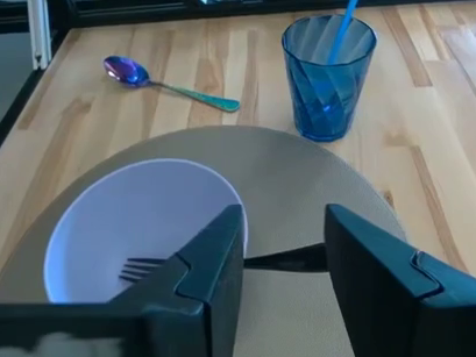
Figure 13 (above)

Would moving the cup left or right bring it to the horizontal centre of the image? Left
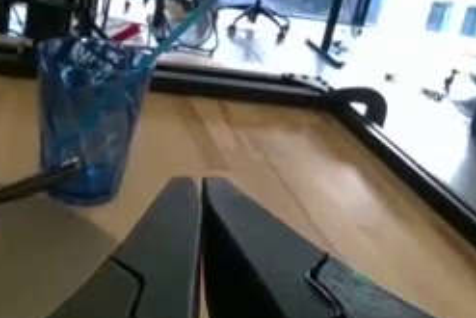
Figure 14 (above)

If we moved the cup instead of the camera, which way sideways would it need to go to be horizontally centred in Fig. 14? Right
